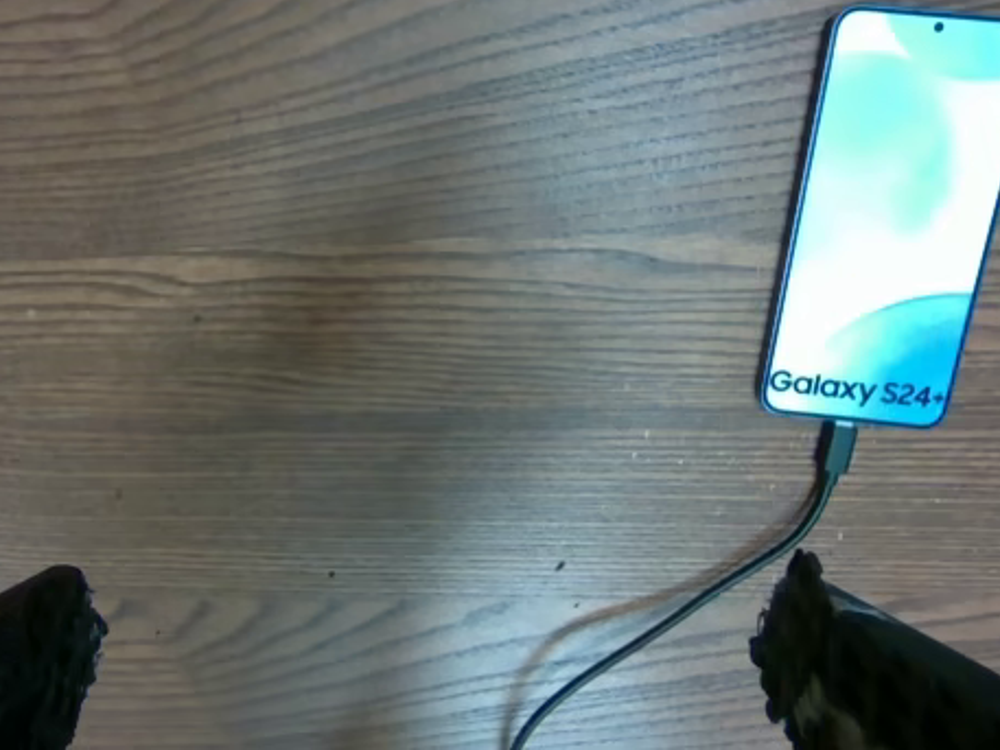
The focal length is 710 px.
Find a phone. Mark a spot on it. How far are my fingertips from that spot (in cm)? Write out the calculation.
Where the fingertips would meet: pixel (435, 609), depth ≈ 9.5 cm
Phone: pixel (928, 71), depth ≈ 26.3 cm
Forward = object depth - fingertip depth = 26.3 - 9.5 = 16.8 cm
Right of the fingertips ≈ 18.3 cm
Down from the fingertips ≈ -14.1 cm
Straight-line distance = √(forward² + right² + down²) = √(16.8² + 18.3² + (-14.1)²) = 28.6 cm
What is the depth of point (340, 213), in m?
0.295
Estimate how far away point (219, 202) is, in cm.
29.6
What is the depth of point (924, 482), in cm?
30.4
